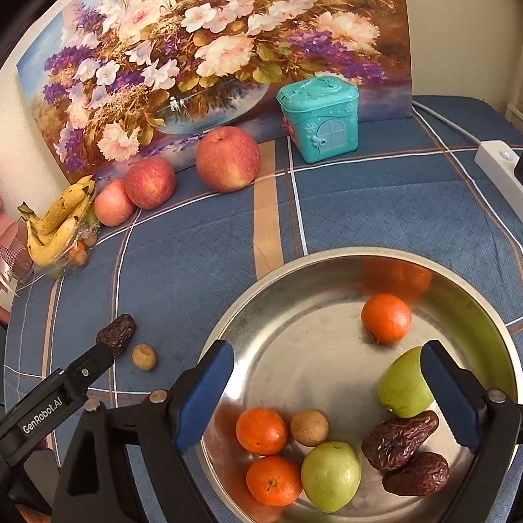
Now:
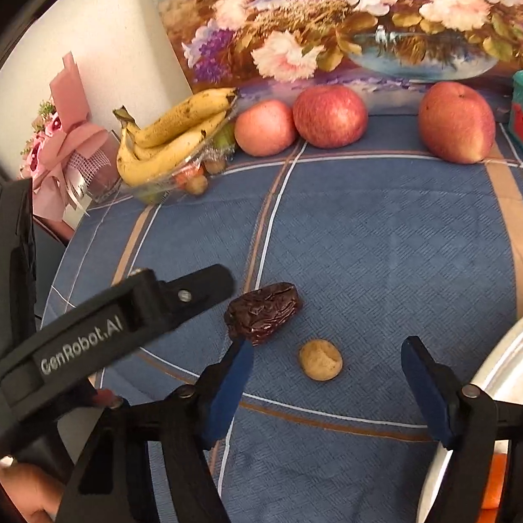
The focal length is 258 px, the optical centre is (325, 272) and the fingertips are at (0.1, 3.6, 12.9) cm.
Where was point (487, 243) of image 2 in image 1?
[234, 251]
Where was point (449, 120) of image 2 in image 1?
[208, 164]
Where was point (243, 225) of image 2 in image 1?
[106, 281]
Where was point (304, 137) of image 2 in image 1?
[136, 205]
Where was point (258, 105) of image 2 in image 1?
[107, 185]
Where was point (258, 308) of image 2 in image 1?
[109, 332]
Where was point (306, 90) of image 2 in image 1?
[133, 166]
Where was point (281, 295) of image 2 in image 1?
[120, 322]
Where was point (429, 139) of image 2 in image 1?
[205, 182]
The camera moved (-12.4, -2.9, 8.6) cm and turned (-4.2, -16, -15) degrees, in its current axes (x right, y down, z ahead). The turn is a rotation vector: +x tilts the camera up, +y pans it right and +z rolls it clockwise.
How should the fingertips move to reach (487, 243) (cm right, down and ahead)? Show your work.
Match in image 1: (234, 251)
Lens distortion: too large to triangulate
Estimated depth ~ 15.8 cm
Right of the camera ~ 11.7 cm
Down from the camera ~ -2.2 cm
From the fingertips = (right, down, depth) - fingertips = (11.7, -2.2, 15.8) - (0.1, 3.6, 12.9) = (11.6, -5.8, 2.9) cm
Would the fingertips close on that exact spot? no
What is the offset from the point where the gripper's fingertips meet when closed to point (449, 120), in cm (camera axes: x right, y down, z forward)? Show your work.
Match in image 1: (208, 164)
Lens distortion: too large to triangulate
Estimated depth ~ 16.7 cm
Right of the camera ~ 10.2 cm
Down from the camera ~ -12.6 cm
From the fingertips = (right, down, depth) - fingertips = (10.2, -12.6, 16.7) - (0.1, 3.6, 12.9) = (10.1, -16.2, 3.8) cm
Would the fingertips close on that exact spot? no
